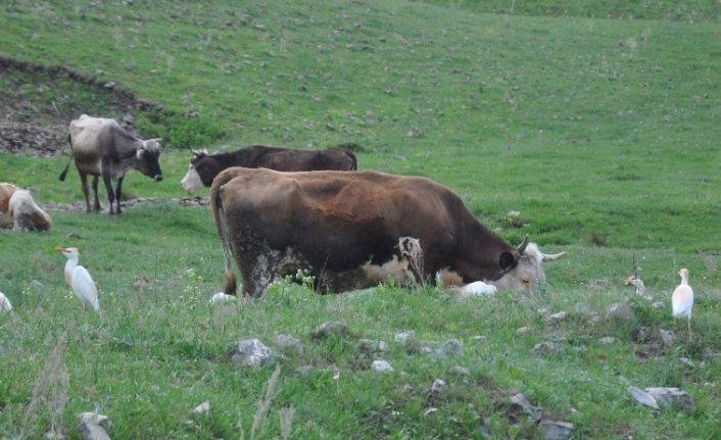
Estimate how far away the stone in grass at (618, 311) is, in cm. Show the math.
Edge pixels: (606, 313), (634, 313)
Real size ~ 23.6 cm
Size in pixels = 634 - 606 = 28 px
Focal length ~ 2250 px
Depth = focal length * real size / size in pixels = 2250 * 23.6 / 28 = 1896.4 cm
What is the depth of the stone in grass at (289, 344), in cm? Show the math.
Edge pixels: (274, 338), (304, 348)
Real size ~ 21.9 cm
Size in pixels = sqrt((304 - 274)**2 + (348 - 338)**2) = 32 px
Depth = focal length * real size / size in pixels = 2250 * 21.9 / 32 = 1539.8 cm
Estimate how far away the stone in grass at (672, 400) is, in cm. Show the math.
Edge pixels: (646, 391), (691, 398)
Real size ~ 34.4 cm
Size in pixels = sqrt((691 - 646)**2 + (398 - 391)**2) = 46 px
Depth = focal length * real size / size in pixels = 2250 * 34.4 / 46 = 1682.6 cm
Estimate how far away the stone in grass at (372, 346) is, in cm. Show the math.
Edge pixels: (358, 344), (387, 347)
Real size ~ 20.8 cm
Size in pixels = sqrt((387 - 358)**2 + (347 - 344)**2) = 29 px
Depth = focal length * real size / size in pixels = 2250 * 20.8 / 29 = 1613.8 cm
